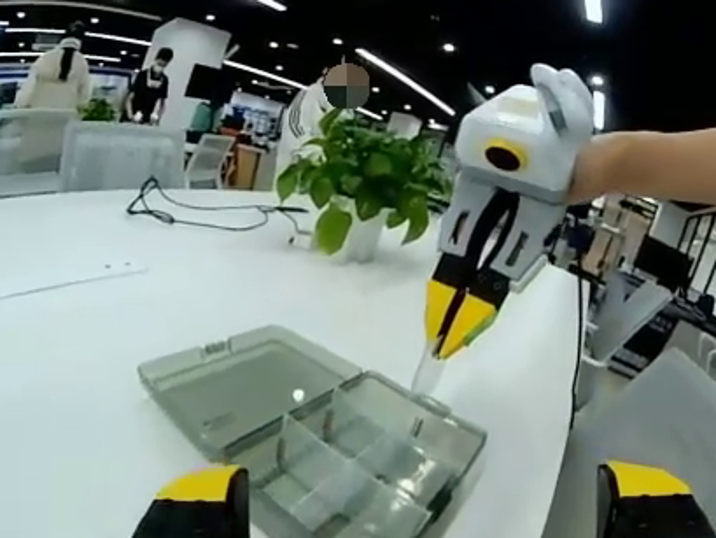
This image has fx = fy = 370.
Operator: Say whether the surface at (407,435) is located less than 10 cm from the camera that shot this. Yes or no?
Robot: no
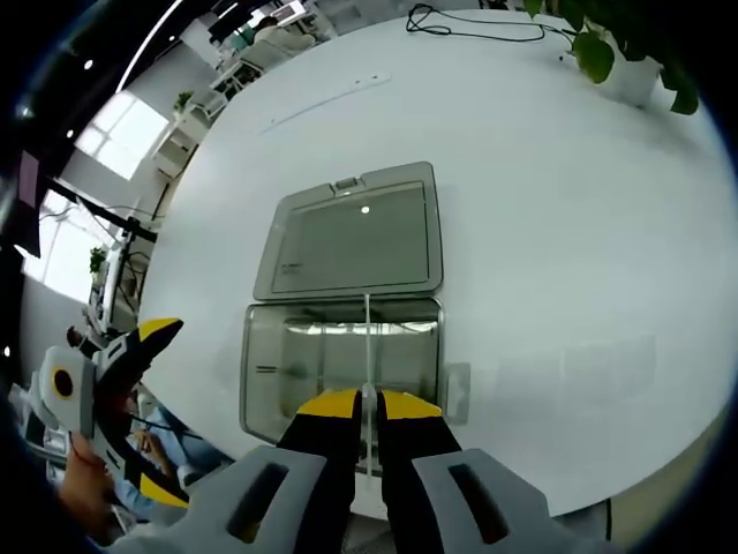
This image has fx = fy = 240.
Operator: Say whether the surface at (390,120) is located less than 20 cm from the camera that shot this. Yes or no?
Robot: no
